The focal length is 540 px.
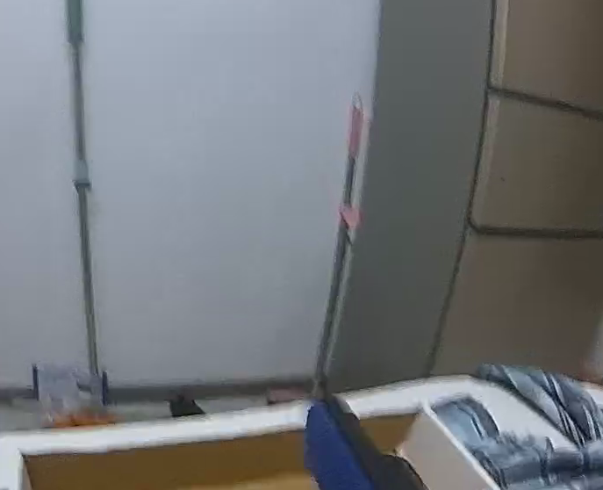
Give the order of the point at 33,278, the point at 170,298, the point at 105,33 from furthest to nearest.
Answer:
the point at 170,298
the point at 33,278
the point at 105,33

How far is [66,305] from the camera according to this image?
1.266 metres

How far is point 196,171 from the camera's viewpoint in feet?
4.132

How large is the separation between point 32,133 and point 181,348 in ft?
2.275

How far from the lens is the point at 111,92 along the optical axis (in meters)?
1.124

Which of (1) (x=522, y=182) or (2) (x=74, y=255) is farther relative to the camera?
(2) (x=74, y=255)

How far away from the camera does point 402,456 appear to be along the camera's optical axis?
328 mm

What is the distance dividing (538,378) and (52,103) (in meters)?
1.084

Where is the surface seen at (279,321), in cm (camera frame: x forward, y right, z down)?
(149.9, -5.9, 21.3)

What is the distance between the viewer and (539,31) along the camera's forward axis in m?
0.866

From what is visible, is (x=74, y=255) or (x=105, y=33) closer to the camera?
(x=105, y=33)

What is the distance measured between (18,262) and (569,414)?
3.959 feet

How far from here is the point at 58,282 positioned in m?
1.238

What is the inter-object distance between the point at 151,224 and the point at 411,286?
2.068ft

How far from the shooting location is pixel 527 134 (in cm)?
93.4

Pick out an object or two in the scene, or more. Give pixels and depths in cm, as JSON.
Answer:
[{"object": "box", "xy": [150, 459], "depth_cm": 25.5}]

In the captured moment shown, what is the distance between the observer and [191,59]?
1162mm

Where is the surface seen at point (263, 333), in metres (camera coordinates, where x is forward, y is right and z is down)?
(1.496, -0.102, 0.245)
